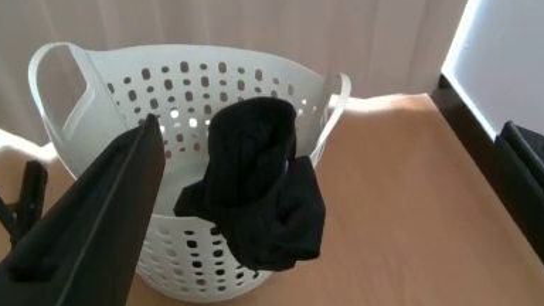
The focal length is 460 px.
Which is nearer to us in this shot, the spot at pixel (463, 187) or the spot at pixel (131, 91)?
the spot at pixel (131, 91)
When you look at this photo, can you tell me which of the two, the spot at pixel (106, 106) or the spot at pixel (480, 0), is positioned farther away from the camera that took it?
the spot at pixel (480, 0)
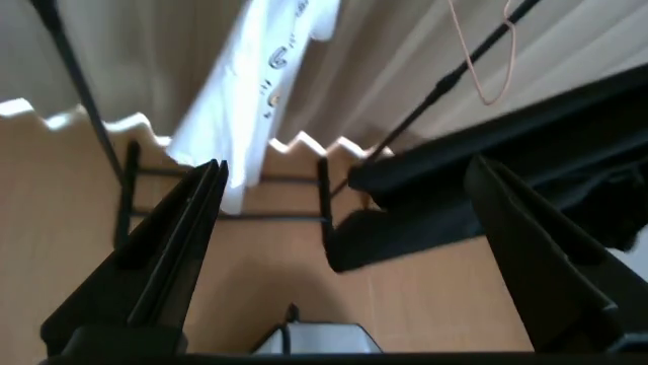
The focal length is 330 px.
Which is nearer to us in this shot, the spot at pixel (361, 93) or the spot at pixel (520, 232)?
the spot at pixel (520, 232)
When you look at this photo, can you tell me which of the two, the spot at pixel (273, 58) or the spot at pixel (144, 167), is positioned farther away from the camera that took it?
the spot at pixel (144, 167)
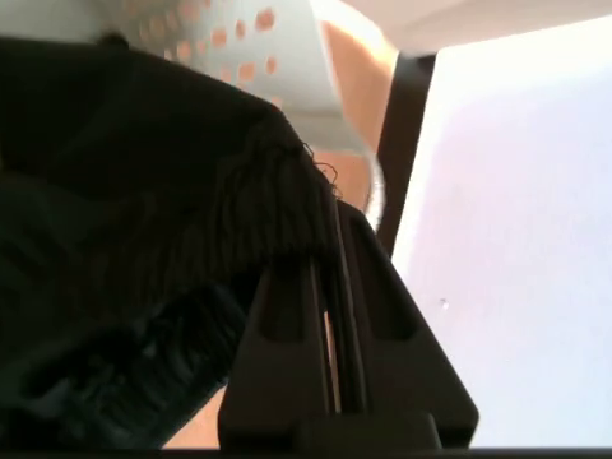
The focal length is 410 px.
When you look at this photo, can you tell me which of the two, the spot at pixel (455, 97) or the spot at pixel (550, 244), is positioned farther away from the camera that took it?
the spot at pixel (455, 97)
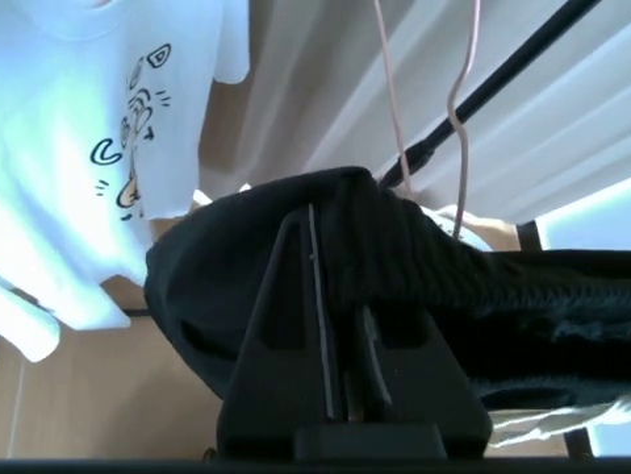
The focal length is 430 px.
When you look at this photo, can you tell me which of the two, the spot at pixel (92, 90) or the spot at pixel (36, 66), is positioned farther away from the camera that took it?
the spot at pixel (92, 90)
